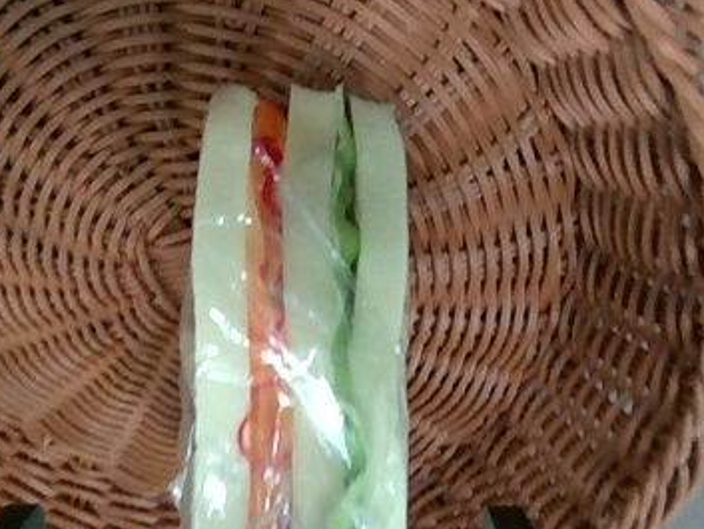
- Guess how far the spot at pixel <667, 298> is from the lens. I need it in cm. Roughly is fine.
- Approximately 20 centimetres.
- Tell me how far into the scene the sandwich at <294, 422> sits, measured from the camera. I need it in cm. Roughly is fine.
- Roughly 17 centimetres from the viewpoint.
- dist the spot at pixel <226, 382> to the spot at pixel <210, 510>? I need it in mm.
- 28 millimetres
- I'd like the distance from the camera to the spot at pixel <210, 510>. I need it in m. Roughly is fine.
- It's about 0.17 metres away.
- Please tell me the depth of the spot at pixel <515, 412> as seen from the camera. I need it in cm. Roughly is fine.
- 26 centimetres from the camera.
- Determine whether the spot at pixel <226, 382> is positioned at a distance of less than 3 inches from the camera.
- No
